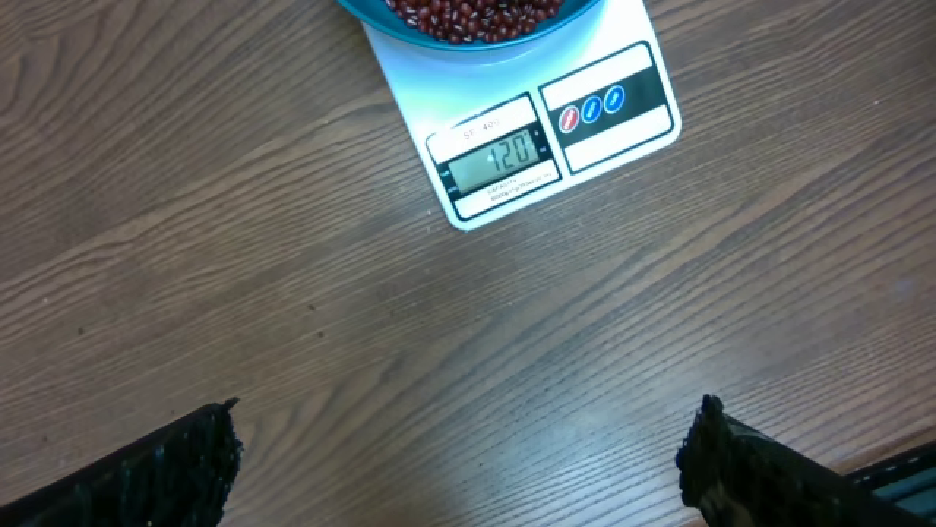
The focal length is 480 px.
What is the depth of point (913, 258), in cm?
30.3
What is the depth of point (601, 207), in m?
0.305
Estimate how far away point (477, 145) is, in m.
0.284
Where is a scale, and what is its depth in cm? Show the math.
Pixel: (531, 114)
Endpoints: (410, 131), (652, 27)
Size in pixels = √((652 - 410)² + (131 - 27)²) = 263 px
Real size ≈ 15.2 cm
Distance = focal length · real size / size in pixels = 480 · 15.2 / 263 = 27.7 cm
